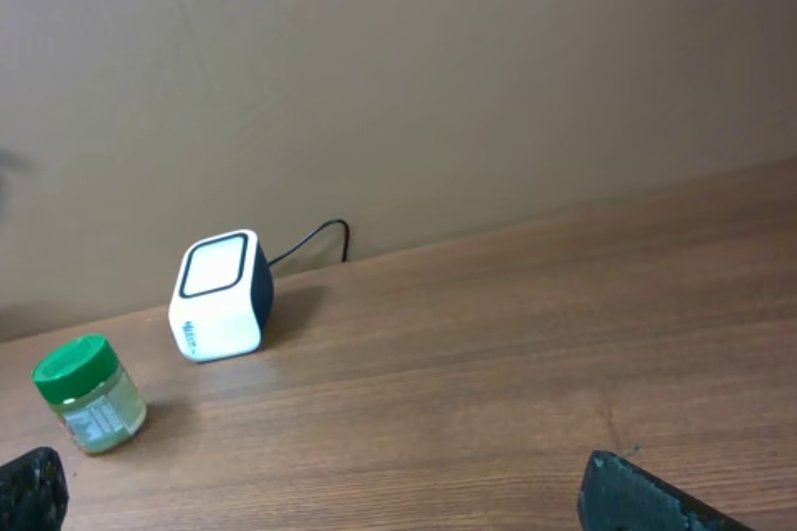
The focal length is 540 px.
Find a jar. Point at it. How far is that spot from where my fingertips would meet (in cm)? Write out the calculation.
Where the fingertips would meet: at (321, 475), depth ≈ 9.5 cm
Jar: at (84, 385), depth ≈ 42.8 cm
Ahead = object depth - fingertip depth = 42.8 - 9.5 = 33.3 cm
Right of the fingertips ≈ -19.1 cm
Down from the fingertips ≈ 5.0 cm
Distance = √(ahead² + right² + down²) = √(33.3² + (-19.1)² + 5.0²) = 38.7 cm
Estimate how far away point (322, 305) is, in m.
0.570
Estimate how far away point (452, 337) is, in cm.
44.5
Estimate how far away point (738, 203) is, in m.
0.485
